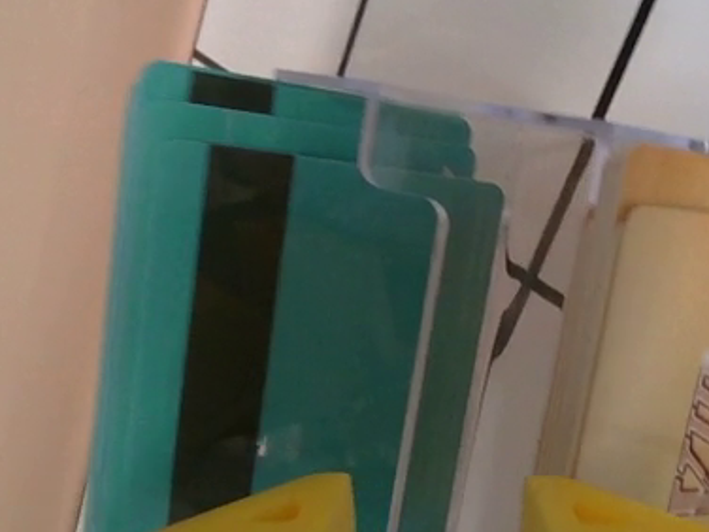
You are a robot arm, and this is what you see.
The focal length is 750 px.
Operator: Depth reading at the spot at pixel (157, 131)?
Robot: 10.6 centimetres
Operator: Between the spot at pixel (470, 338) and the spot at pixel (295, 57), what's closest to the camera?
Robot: the spot at pixel (470, 338)
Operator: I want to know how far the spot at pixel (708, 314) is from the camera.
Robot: 9.1 centimetres
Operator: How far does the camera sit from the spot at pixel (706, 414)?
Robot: 9.4 centimetres
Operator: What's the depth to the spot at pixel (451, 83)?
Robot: 21.8 centimetres
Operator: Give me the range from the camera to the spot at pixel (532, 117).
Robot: 19.2 centimetres
